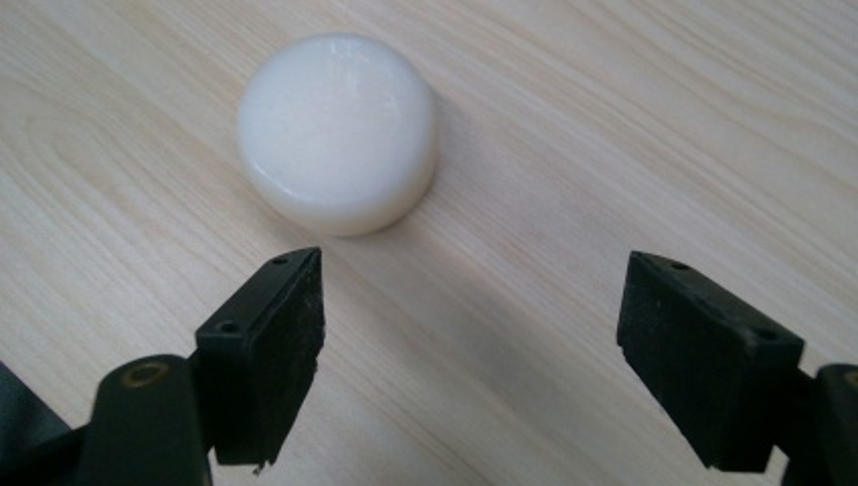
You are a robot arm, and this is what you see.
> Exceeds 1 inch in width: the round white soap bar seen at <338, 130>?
yep
